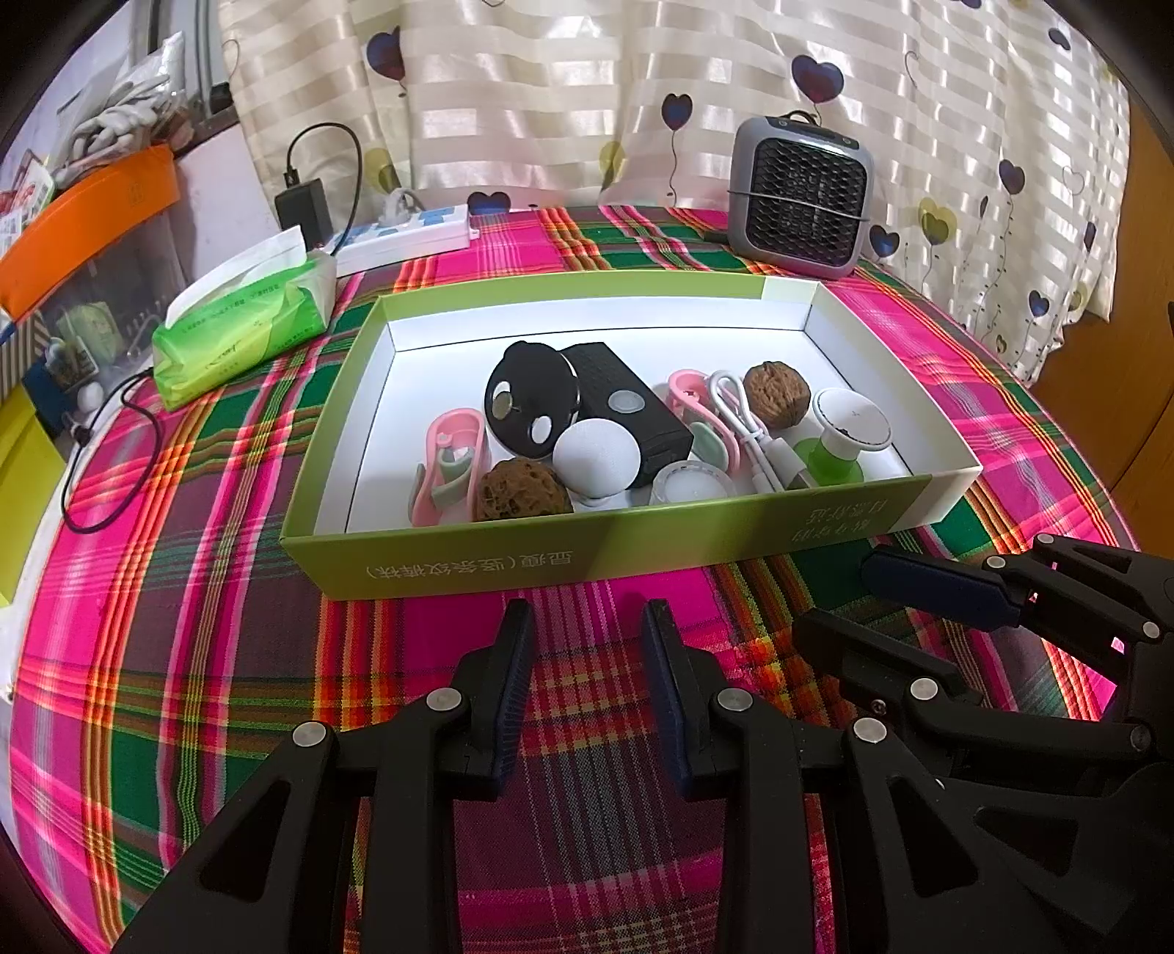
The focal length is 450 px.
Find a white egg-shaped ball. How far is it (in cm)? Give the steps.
Pixel: (596, 455)
Edges: (552, 458), (640, 458)
Span in the image = 640 − 552 = 88 px
Physical span ≈ 2.7 cm
Depth = focal length × physical span ÷ span in the image = 450 × 2.7 ÷ 88 = 13.8 cm
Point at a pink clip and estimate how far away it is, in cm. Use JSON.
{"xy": [458, 428], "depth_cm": 15.7}
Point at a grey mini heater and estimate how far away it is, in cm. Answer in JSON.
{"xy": [800, 180], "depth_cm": 25.8}
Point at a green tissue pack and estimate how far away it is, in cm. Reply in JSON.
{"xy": [226, 336], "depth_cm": 20.4}
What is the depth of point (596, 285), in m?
0.20
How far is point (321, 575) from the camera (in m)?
0.12
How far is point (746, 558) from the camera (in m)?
0.14
